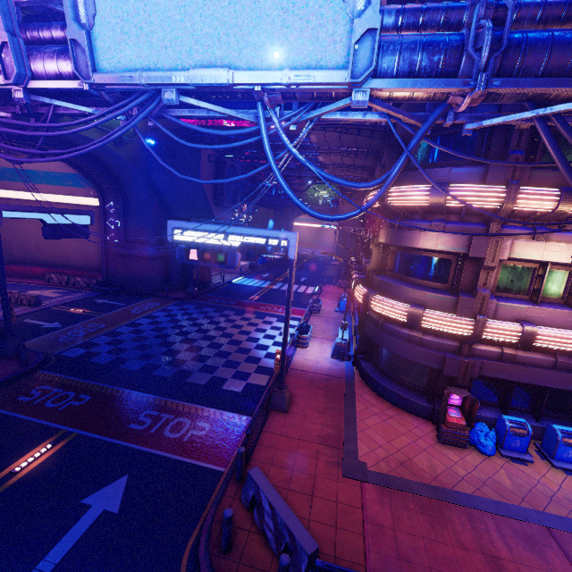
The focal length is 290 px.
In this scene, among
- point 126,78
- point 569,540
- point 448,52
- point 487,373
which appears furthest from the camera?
point 487,373

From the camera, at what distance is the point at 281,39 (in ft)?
20.2

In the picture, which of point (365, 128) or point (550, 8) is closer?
point (550, 8)

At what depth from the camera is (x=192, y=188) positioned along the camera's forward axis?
82.3 feet

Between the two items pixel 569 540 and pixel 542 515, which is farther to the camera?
pixel 542 515

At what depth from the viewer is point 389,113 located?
24.2 ft

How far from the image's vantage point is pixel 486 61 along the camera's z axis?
6.23m

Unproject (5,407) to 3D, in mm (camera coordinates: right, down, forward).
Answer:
(-10639, 4598, 10859)

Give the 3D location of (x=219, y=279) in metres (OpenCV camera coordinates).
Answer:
(-8.38, -0.84, 36.00)

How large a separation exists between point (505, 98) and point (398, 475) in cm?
1090

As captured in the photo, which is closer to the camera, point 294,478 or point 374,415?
point 294,478

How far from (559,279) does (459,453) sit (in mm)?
7491

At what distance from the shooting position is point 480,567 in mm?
6762

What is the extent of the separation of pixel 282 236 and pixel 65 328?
16461 mm

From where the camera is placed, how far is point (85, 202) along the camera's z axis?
2784cm

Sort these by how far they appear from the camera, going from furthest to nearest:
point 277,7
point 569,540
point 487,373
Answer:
point 487,373 → point 569,540 → point 277,7

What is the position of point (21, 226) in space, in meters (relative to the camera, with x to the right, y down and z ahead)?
(-26.16, -5.87, 28.23)

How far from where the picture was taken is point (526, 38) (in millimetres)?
6141

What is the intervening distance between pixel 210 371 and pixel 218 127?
34.1 metres

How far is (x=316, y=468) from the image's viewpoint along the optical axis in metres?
9.12

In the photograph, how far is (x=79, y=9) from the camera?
677 cm

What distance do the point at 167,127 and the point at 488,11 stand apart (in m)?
26.8

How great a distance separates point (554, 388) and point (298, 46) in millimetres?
14858
